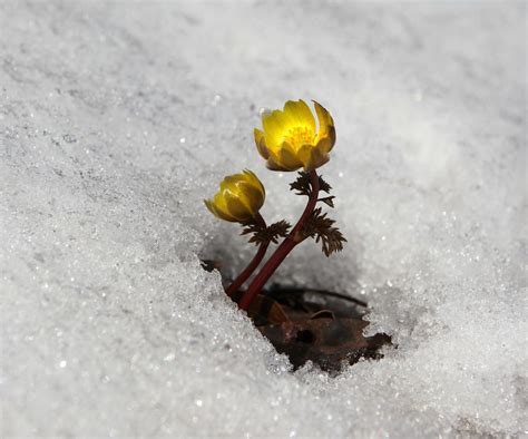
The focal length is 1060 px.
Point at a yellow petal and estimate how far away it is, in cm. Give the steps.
Location: (324, 123)
Endpoints: (314, 100), (332, 145)
Span in the image = √((332 − 314)² + (145 − 100)²) = 48 px
Physical span ≈ 1.9 cm
Distance from the camera = focal length × physical span / span in the image = 1060 × 1.9 / 48 = 42.0 cm
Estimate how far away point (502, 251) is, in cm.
50.9
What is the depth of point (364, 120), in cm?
59.4
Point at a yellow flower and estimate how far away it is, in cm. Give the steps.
Location: (295, 137)
Endpoints: (256, 146), (334, 128)
Span in the image = √((334 − 256)² + (146 − 128)²) = 80 px
Physical span ≈ 3.3 cm
Distance from the camera = focal length × physical span / span in the image = 1060 × 3.3 / 80 = 43.7 cm
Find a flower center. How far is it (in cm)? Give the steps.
Location: (300, 136)
Endpoints: (284, 137), (314, 135)
Span in the image = √((314 − 284)² + (137 − 135)²) = 30 px
Physical span ≈ 1.3 cm
Distance from the camera = focal length × physical span / span in the image = 1060 × 1.3 / 30 = 45.9 cm
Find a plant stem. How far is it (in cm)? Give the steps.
Location: (282, 247)
Endpoints: (244, 309), (318, 176)
Span in the image = √((318 − 244)² + (309 − 176)²) = 152 px
Physical span ≈ 6.5 cm
Distance from the camera = focal length × physical span / span in the image = 1060 × 6.5 / 152 = 45.3 cm
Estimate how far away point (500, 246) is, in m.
0.51
